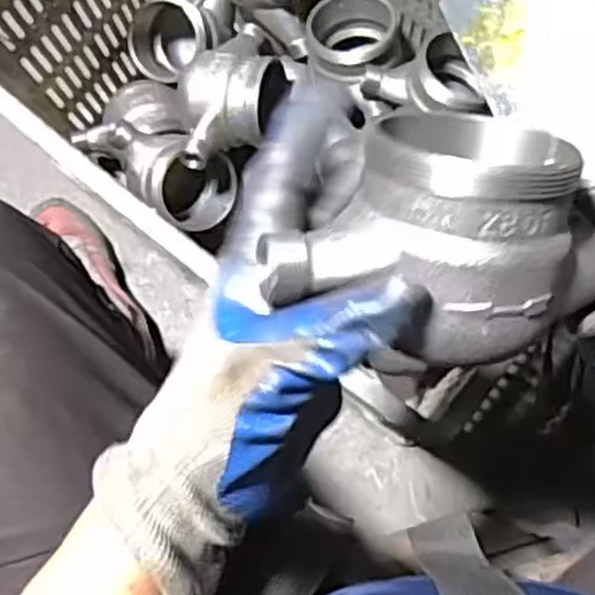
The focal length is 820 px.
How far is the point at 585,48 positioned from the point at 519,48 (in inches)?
1.71

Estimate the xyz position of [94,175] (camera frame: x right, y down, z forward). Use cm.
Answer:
(-13.8, -8.4, 56.1)

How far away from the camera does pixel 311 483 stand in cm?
78.0

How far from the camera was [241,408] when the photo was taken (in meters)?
0.278

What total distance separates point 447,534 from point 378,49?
44.0cm

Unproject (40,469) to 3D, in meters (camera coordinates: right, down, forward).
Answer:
(-0.112, 0.075, 0.364)

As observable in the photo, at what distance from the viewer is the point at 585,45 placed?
0.547 metres

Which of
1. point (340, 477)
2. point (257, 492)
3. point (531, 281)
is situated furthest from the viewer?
point (340, 477)

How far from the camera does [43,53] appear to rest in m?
0.704

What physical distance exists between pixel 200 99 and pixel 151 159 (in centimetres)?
7.1

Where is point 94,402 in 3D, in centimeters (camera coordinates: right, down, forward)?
(-9.4, 4.8, 38.5)

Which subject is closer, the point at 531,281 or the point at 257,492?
the point at 531,281

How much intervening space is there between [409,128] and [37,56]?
1.621 feet

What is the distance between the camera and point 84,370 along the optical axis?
0.388 meters

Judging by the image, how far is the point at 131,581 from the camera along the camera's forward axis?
295mm

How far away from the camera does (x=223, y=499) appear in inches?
11.95

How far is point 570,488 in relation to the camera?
754 mm

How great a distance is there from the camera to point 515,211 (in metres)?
0.265

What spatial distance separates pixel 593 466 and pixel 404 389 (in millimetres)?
186

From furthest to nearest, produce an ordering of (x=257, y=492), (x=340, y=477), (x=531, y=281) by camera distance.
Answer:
(x=340, y=477), (x=257, y=492), (x=531, y=281)

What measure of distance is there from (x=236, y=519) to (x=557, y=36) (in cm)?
41.1
